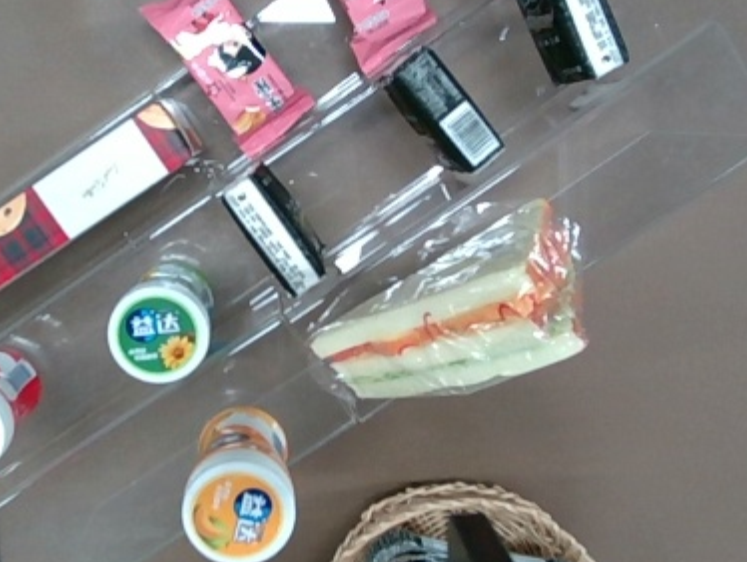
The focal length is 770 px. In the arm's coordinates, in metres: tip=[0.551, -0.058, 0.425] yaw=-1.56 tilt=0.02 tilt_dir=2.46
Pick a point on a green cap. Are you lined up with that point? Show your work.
Green cap: pixel (158, 329)
Going straight down, the gripper lands at: (275, 246)
Error right in the picture ≈ -0.059 m
Error up in the picture ≈ -0.022 m
Picture right, in the arm's axes = (cos(yaw), sin(yaw)) = (cos(-1.56), sin(-1.56)) = (0.011, -1.000)
Picture up, in the arm's axes = (-sin(yaw), cos(yaw)) = (1.000, 0.011)
Move = error right × picture right + error up × picture up = -0.059 × (0.011, -1.000) + (-0.022) × (1.000, 0.011) = (-0.023, 0.059) m
New position = tip + move = (0.551, -0.058) + (-0.023, 0.059) = (0.528, 0.001) m
Distance to move = √((-0.023)² + 0.059²) = 0.063 m
Lined up (within 0.02 m)? 0.063 ≥ 0.02, so no
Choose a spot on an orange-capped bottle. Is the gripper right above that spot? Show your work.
Orange-capped bottle: pixel (236, 507)
Going straight down, the gripper lands at: (275, 246)
Error right in the picture ≈ -0.015 m
Error up in the picture ≈ -0.096 m
Picture right, in the arm's axes = (cos(yaw), sin(yaw)) = (cos(-1.56), sin(-1.56)) = (0.011, -1.000)
Picture up, in the arm's axes = (-sin(yaw), cos(yaw)) = (1.000, 0.011)
Move = error right × picture right + error up × picture up = -0.015 × (0.011, -1.000) + (-0.096) × (1.000, 0.011) = (-0.096, 0.014) m
New position = tip + move = (0.551, -0.058) + (-0.096, 0.014) = (0.455, -0.044) m
Distance to move = √((-0.096)² + 0.014²) = 0.097 m
Lined up (within 0.02 m)? 0.097 ≥ 0.02, so no
